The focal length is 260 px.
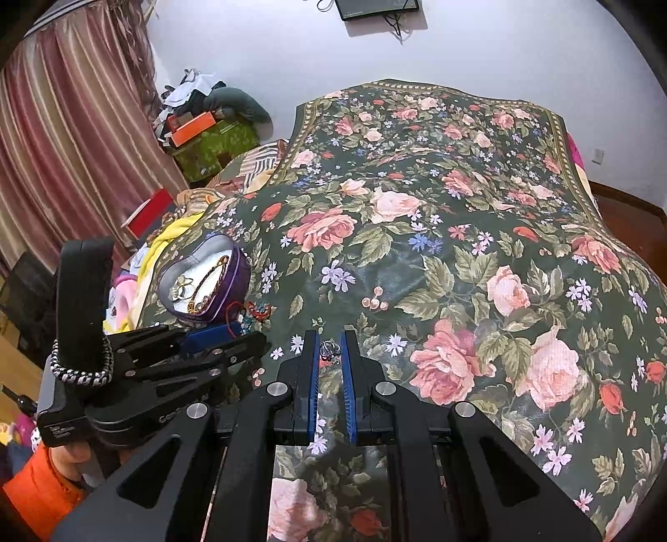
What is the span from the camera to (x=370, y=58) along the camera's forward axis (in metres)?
0.986

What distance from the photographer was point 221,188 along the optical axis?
976mm

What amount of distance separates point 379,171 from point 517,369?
311 millimetres

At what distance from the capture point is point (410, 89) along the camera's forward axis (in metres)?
0.564

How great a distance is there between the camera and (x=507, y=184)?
368mm

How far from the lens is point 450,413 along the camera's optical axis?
0.064 m

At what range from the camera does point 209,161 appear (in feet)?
4.525

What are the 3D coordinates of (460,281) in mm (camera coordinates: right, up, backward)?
(95, -4, -164)

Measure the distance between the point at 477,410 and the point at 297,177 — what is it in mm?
509

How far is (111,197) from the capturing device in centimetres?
120.9

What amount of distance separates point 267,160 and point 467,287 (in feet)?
3.300

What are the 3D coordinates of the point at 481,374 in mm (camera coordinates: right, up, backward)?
(93, -59, -126)

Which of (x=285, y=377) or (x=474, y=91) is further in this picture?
(x=474, y=91)

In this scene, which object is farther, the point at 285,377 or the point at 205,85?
the point at 205,85

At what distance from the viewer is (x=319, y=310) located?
198 mm

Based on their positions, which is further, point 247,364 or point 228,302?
point 228,302

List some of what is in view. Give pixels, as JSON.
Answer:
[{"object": "curtain", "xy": [63, 146]}]

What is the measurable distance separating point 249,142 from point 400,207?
1679mm
